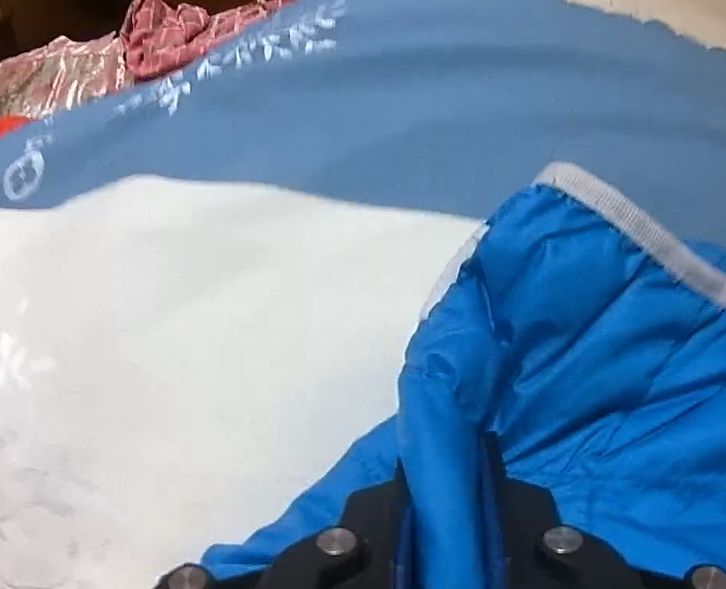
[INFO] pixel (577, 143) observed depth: 22.9 centimetres
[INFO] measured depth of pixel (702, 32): 35.7 centimetres
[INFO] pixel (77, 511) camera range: 13.7 centimetres
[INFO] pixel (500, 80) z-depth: 25.8 centimetres
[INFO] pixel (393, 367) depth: 16.2 centimetres
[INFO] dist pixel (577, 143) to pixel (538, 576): 22.5 centimetres
